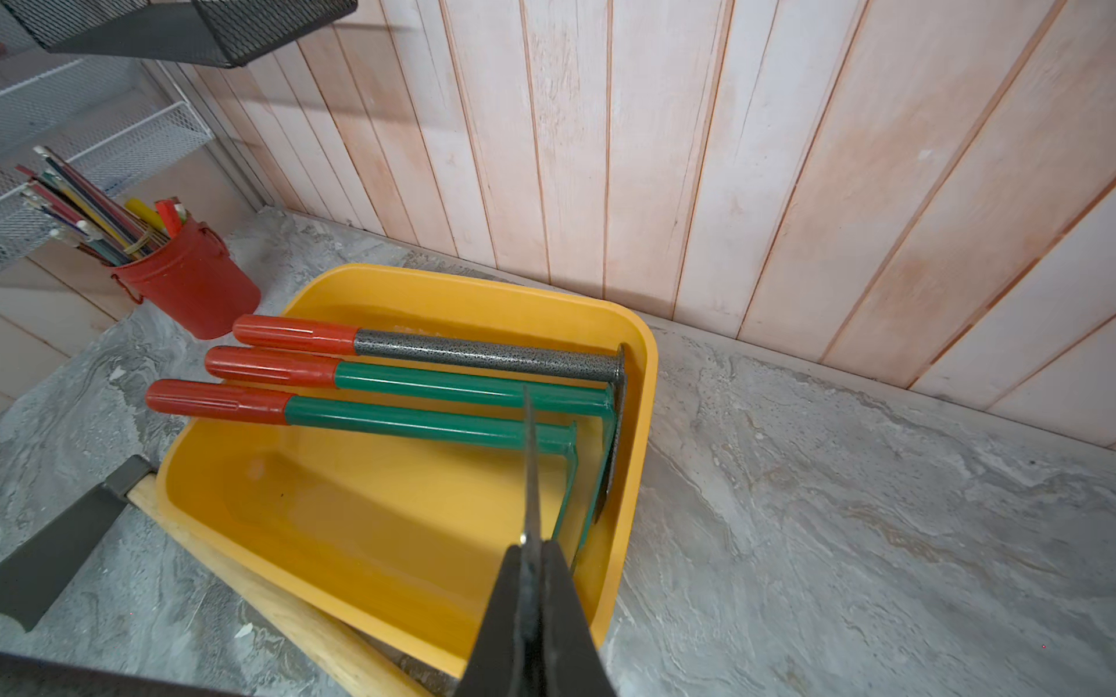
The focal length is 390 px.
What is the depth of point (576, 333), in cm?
34.7
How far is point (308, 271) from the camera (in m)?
0.544
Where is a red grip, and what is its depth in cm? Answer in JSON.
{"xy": [276, 332], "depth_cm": 33.7}
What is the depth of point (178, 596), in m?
0.318
